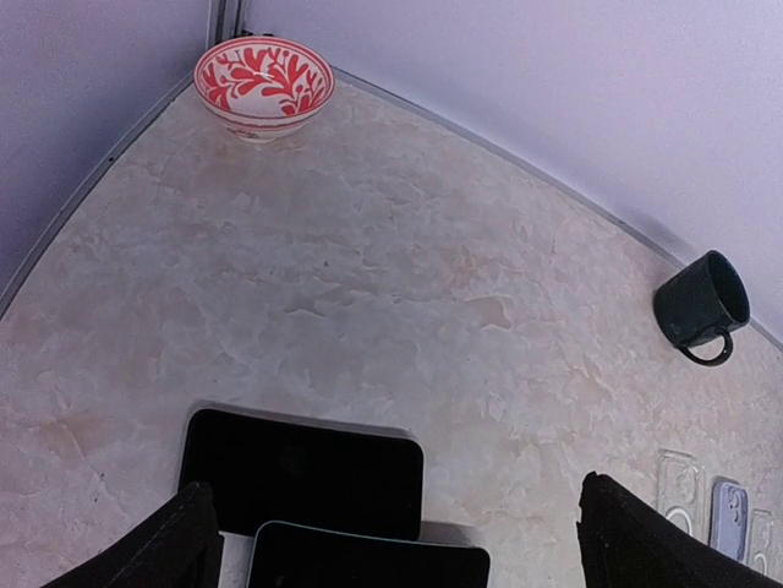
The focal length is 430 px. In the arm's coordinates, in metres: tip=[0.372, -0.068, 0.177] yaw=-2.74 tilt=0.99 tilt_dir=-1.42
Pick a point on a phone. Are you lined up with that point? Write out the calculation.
Phone: at (270, 471)
Going straight down, the gripper lands at: (300, 506)
Gap right in the image ≈ -0.017 m
Gap up in the image ≈ 0.020 m
Image right, in the arm's axes = (cos(yaw), sin(yaw)) = (cos(-2.74), sin(-2.74)) = (-0.920, -0.391)
Image up, in the arm's axes = (-sin(yaw), cos(yaw)) = (0.391, -0.920)
Move = gap right × image right + gap up × image up = -0.017 × (-0.920, -0.391) + 0.020 × (0.391, -0.920) = (0.023, -0.012) m
Goal = tip + move = (0.372, -0.068) + (0.023, -0.012) = (0.395, -0.080) m
Length of the move = √(0.023² + (-0.012)²) = 0.026 m
Lined up (within 0.02 m)? 0.026 ≥ 0.02, so no
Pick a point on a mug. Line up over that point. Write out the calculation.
Mug: at (702, 305)
Going straight down, the gripper lands at: (300, 506)
Gap right in the image ≈ 0.369 m
Gap up in the image ≈ 0.155 m
Image right, in the arm's axes = (cos(yaw), sin(yaw)) = (cos(-2.74), sin(-2.74)) = (-0.920, -0.391)
Image up, in the arm's axes = (-sin(yaw), cos(yaw)) = (0.391, -0.920)
Move = gap right × image right + gap up × image up = 0.369 × (-0.920, -0.391) + 0.155 × (0.391, -0.920) = (-0.279, -0.287) m
Goal = tip + move = (0.372, -0.068) + (-0.279, -0.287) = (0.093, -0.355) m
Length of the move = √((-0.279)² + (-0.287)²) = 0.400 m
Lined up before moving (within 0.02 m)? 0.400 ≥ 0.02, so no
